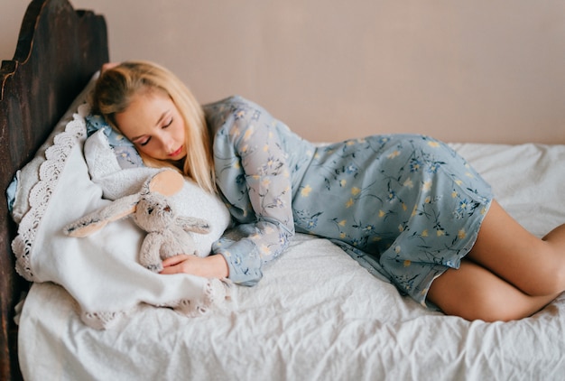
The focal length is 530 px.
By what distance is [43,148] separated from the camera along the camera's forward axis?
3.94 feet

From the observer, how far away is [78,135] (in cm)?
127

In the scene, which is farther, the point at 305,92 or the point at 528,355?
the point at 305,92

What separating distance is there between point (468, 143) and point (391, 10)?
0.58 meters

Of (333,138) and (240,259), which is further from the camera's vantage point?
(333,138)

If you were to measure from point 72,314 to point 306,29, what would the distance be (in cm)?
131

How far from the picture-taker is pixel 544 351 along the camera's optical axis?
3.37 feet

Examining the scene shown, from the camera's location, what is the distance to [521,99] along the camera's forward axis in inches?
76.7

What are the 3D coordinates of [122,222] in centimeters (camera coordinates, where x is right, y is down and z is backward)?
(-34, 7, -113)

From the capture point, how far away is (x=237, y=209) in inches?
54.7

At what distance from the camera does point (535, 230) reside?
1463 mm

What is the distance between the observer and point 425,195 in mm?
1271

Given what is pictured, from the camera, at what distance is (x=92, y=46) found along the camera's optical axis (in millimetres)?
1752

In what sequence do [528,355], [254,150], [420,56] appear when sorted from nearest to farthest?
[528,355]
[254,150]
[420,56]

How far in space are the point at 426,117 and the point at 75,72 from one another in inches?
49.7

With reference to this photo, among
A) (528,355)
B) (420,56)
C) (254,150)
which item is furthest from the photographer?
(420,56)

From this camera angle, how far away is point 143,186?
114cm

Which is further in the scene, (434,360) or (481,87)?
(481,87)

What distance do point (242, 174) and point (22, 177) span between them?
502mm

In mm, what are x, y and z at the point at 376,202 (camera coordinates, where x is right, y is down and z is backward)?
(244, 32, -1360)

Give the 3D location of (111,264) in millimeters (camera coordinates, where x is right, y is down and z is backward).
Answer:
(-345, 148, -1059)

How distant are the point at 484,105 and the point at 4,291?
66.6 inches

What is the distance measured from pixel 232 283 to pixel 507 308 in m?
0.60
